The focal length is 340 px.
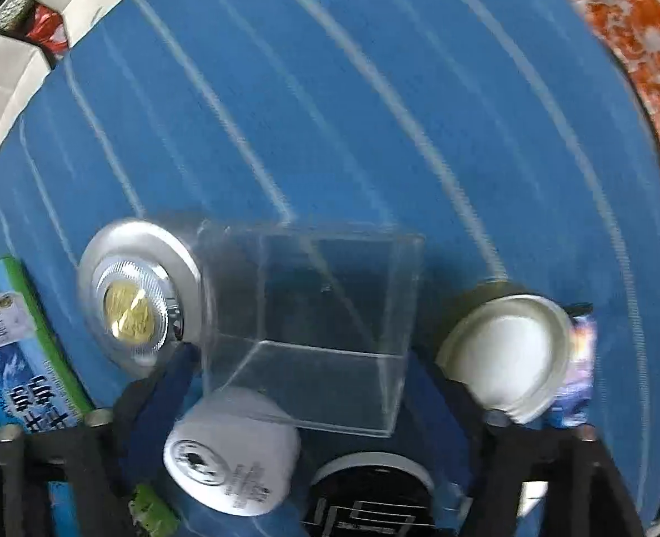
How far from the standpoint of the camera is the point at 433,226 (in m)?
0.142

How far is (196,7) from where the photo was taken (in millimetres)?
135

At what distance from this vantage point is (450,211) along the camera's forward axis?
0.140 metres

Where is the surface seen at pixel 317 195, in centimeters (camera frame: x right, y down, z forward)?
(-0.5, -3.1, 14.6)

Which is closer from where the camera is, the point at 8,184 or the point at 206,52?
the point at 206,52

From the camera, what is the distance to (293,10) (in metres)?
0.131

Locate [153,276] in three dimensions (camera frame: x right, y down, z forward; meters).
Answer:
(-0.063, 0.003, 0.111)

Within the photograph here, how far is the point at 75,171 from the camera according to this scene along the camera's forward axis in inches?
6.34

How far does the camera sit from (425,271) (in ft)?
0.479

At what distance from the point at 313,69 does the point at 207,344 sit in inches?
4.93

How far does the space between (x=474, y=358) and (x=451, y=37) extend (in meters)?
0.142

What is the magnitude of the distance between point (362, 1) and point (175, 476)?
0.263m

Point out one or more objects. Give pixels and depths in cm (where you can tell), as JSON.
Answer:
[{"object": "clear plastic box", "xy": [316, 319]}, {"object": "small blue packet", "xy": [578, 364], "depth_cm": 13.5}, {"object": "white round tin", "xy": [233, 458], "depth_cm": 14.0}, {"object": "black round case", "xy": [366, 514], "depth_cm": 14.6}, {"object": "shallow white-lined tin", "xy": [505, 358], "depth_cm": 12.8}]

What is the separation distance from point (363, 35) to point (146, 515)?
0.336 m

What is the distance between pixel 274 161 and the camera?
0.146 m

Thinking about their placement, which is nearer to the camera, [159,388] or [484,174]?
[159,388]

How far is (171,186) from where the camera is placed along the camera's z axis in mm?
154

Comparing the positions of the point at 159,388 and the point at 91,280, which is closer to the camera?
the point at 159,388
